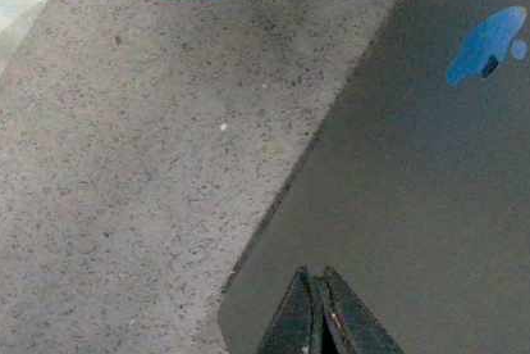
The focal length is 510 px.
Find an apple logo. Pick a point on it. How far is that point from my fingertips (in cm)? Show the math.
Where the fingertips would meet: pixel (306, 286), depth ≈ 10.2 cm
Apple logo: pixel (487, 46), depth ≈ 25.4 cm
Forward = object depth - fingertip depth = 25.4 - 10.2 = 15.2 cm
Right of the fingertips ≈ 10.4 cm
Down from the fingertips ≈ -8.7 cm
Distance = sqrt(forward^2 + right^2 + down^2) = sqrt(15.2^2 + 10.4^2 + (-8.7)^2) = 20.4 cm
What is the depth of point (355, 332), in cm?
7.9
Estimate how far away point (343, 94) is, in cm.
27.4
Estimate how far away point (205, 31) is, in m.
0.318
